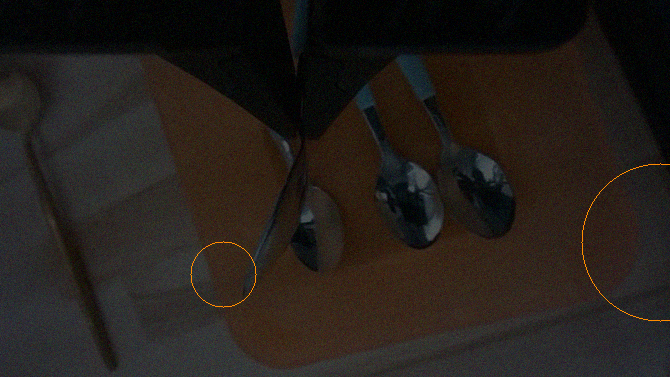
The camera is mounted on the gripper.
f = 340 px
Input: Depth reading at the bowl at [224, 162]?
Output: Seen from the camera, the bowl at [224, 162] lies at a depth of 186 mm.
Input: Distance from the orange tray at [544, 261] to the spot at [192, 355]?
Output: Between the spot at [192, 355] and the orange tray at [544, 261], the distance is 194 mm.
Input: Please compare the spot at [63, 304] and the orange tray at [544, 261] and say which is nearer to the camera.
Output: In the depth comparison of the spot at [63, 304] and the orange tray at [544, 261], the closer one is the orange tray at [544, 261].
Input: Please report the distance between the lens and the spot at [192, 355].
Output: The depth of the spot at [192, 355] is 195 mm.
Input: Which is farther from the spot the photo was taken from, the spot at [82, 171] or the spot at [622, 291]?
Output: Of the pair the spot at [82, 171] and the spot at [622, 291], the one farther out is the spot at [82, 171].
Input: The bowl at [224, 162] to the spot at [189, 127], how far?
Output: The straight-line distance between the bowl at [224, 162] and the spot at [189, 127] is 29 mm.
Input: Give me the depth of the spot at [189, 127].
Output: The range from the camera to the spot at [189, 127] is 190 mm.
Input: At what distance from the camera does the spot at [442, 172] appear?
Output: The spot at [442, 172] appears at a camera distance of 153 mm.
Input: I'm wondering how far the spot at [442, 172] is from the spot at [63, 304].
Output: The real-world distance between the spot at [63, 304] and the spot at [442, 172] is approximately 243 mm.
